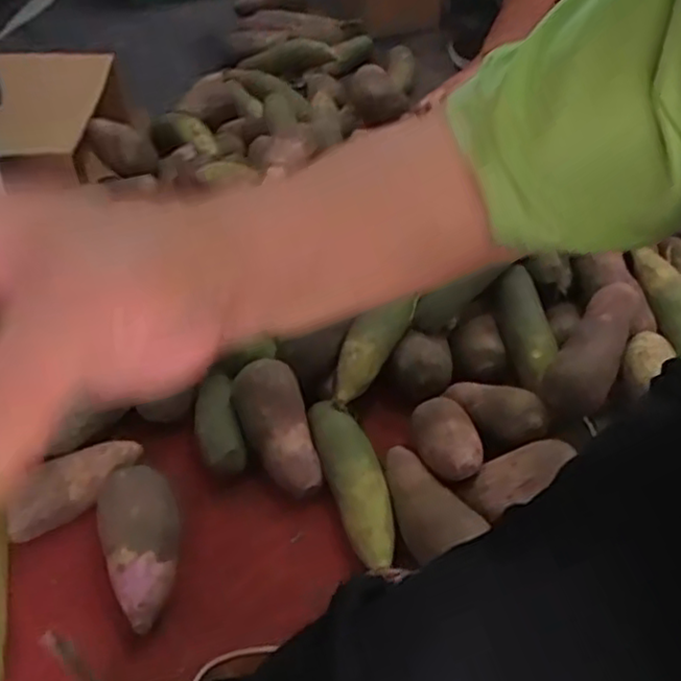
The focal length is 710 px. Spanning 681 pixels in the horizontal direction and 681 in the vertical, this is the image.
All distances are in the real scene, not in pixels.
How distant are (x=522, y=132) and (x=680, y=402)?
22.9cm

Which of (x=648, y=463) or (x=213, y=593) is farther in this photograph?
(x=213, y=593)

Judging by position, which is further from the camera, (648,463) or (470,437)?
(470,437)

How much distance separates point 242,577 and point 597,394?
0.426m

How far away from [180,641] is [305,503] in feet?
0.620

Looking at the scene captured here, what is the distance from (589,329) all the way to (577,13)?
55.1cm

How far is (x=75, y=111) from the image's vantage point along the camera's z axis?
128.8 centimetres

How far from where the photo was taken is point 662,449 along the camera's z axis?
38.3 centimetres

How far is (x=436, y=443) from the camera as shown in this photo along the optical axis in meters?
0.749

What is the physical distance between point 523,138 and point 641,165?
0.155 feet

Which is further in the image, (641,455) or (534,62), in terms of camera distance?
(641,455)

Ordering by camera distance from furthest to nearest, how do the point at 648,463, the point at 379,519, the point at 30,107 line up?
1. the point at 30,107
2. the point at 379,519
3. the point at 648,463

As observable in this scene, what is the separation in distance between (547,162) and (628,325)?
562mm

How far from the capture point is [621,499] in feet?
1.142

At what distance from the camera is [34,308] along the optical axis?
168mm

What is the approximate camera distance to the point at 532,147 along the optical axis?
29.0cm

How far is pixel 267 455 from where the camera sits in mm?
773

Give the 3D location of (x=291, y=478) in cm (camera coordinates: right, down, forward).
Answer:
(-5.3, 15.2, 77.7)

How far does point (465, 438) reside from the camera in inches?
29.35

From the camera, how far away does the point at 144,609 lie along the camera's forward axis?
67.7 cm

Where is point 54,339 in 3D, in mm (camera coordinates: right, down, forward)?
(-67, 0, 165)

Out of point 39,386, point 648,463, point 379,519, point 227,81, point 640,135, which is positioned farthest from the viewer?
point 227,81

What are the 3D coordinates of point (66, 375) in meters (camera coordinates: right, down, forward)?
(-0.063, 0.008, 0.163)
